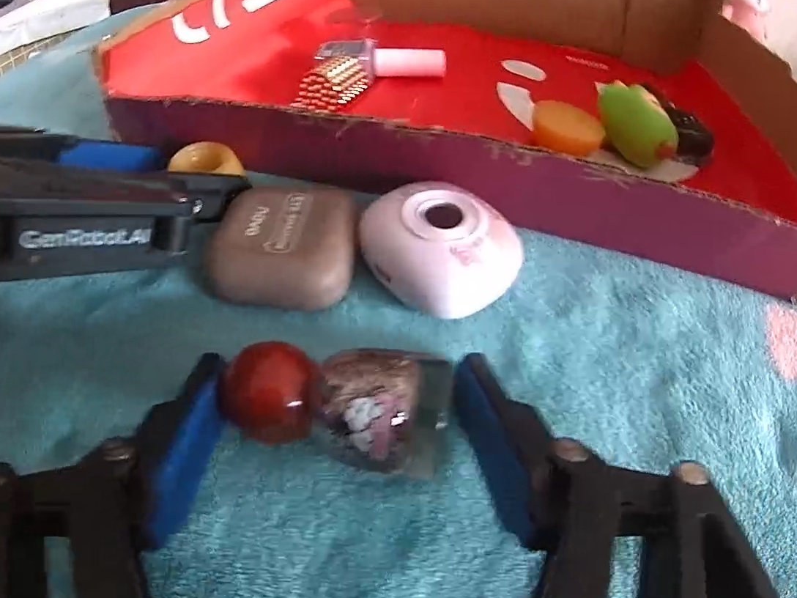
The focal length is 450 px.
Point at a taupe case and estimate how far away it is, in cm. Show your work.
Location: (278, 252)
Opposite edges: (210, 239), (355, 252)
Size in pixels = sqrt((355 - 210)**2 + (252 - 239)**2) = 146 px
Actual size ~ 4.8 cm
Depth = focal length * actual size / size in pixels = 450 * 4.8 / 146 = 14.8 cm
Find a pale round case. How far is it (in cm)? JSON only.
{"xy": [442, 244], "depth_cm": 12.8}
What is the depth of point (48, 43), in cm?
68.2
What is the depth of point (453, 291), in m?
0.124
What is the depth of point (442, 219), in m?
0.138
